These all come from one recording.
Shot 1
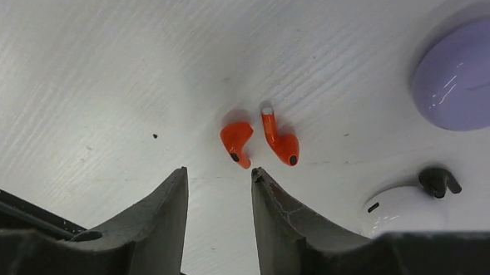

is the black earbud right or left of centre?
Right
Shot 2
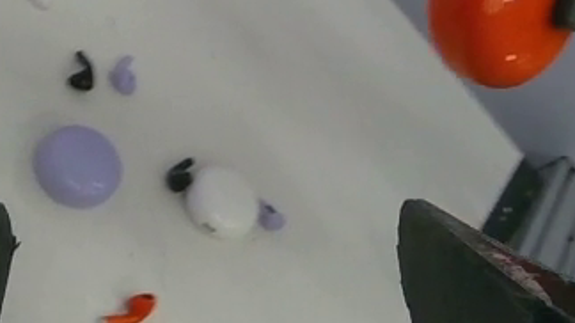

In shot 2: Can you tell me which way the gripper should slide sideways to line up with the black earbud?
Left
